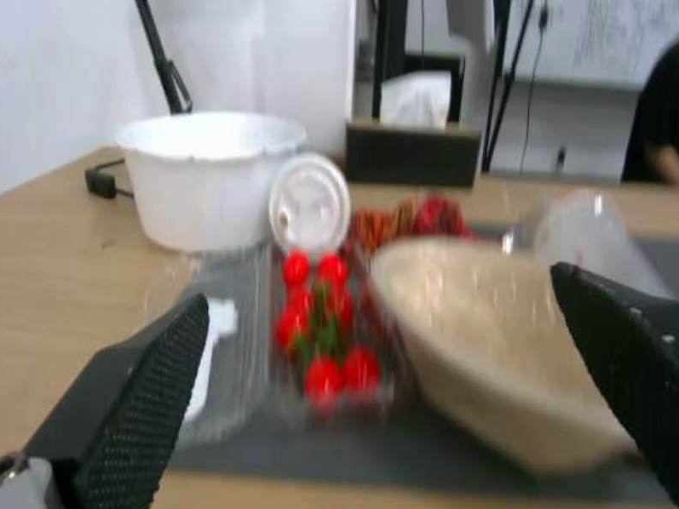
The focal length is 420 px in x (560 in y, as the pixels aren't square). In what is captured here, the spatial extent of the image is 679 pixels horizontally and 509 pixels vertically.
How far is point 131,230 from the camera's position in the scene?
0.535 meters

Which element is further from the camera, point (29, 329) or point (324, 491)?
point (29, 329)

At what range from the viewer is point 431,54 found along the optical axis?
2.591 metres

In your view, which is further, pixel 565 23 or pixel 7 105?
pixel 565 23

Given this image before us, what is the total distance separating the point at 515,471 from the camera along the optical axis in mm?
260

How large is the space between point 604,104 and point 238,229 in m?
3.036

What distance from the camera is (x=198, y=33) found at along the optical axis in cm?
76.3

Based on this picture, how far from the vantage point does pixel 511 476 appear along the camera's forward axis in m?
0.257

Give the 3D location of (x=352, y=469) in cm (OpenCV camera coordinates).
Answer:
(0.8, 10.0, 25.4)

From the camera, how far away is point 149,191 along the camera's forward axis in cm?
46.4

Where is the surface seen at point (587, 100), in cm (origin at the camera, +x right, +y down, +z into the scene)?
(165.7, -77.3, 273.4)

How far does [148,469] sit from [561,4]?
2.778 meters

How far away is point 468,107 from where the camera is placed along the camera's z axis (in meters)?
2.701

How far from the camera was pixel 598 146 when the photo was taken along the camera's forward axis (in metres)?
2.823

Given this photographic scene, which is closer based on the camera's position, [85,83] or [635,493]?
[635,493]

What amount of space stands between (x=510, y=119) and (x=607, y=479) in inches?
110.76

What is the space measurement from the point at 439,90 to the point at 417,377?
1.703ft

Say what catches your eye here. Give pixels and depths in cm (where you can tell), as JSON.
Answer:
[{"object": "beige bowl", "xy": [488, 354]}, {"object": "white bowl", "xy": [201, 175], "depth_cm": 43.7}]
